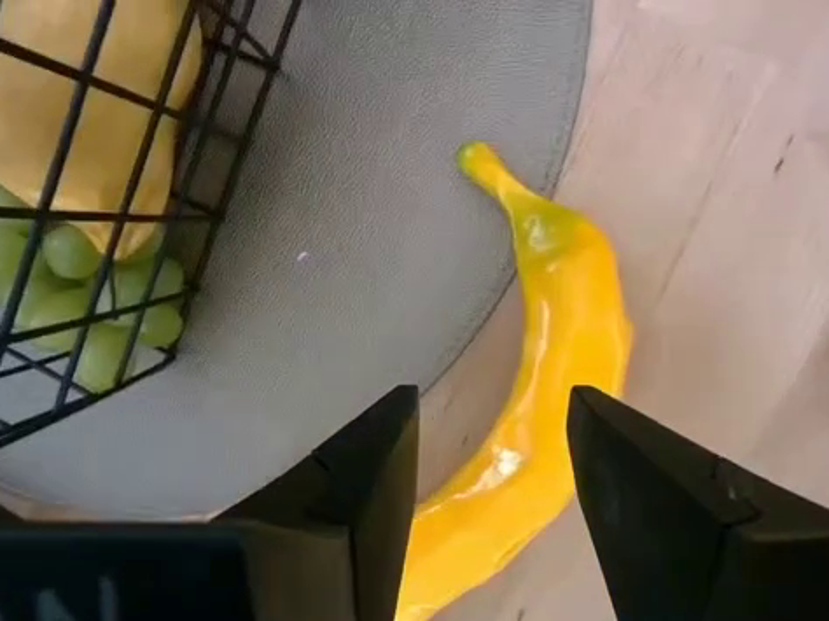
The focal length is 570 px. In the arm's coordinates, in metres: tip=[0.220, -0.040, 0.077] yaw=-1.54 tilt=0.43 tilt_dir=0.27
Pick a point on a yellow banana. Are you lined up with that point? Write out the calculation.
Yellow banana: at (548, 333)
Where the gripper would land: (497, 394)
Gap right in the picture ≈ 0.015 m
Gap up in the picture ≈ 0.019 m
Picture right, in the arm's axes = (cos(yaw), sin(yaw)) = (cos(-1.54), sin(-1.54)) = (0.031, -1.000)
Picture up, in the arm's axes = (-sin(yaw), cos(yaw)) = (1.000, 0.031)
Move = gap right × picture right + gap up × picture up = 0.015 × (0.031, -1.000) + 0.019 × (1.000, 0.031) = (0.019, -0.014) m
New position = tip + move = (0.220, -0.040) + (0.019, -0.014) = (0.239, -0.054) m
Distance to move = √(0.019² + (-0.014)²) = 0.024 m
Lined up (within 0.02 m)? 0.024 ≥ 0.02, so no
